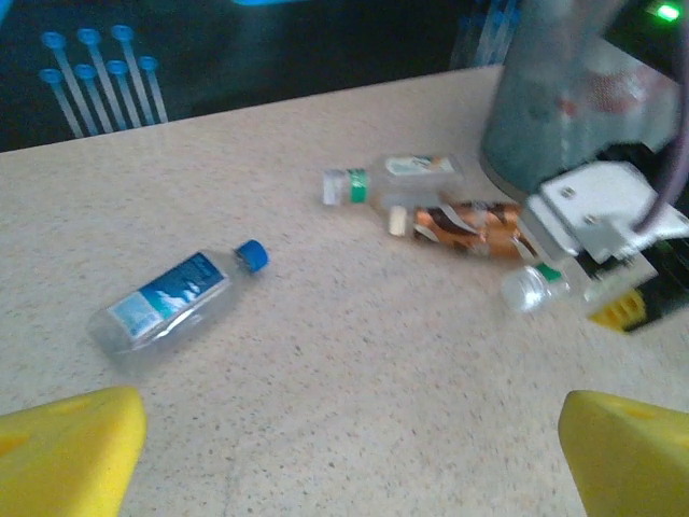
For the bottle at x=144, y=323 to come early in a sideways sweep across the picture, which side should the sweep start on, left or right?
Answer: left
Which side of the image, right or left, is nearer to the bottle at x=144, y=323?
Answer: left
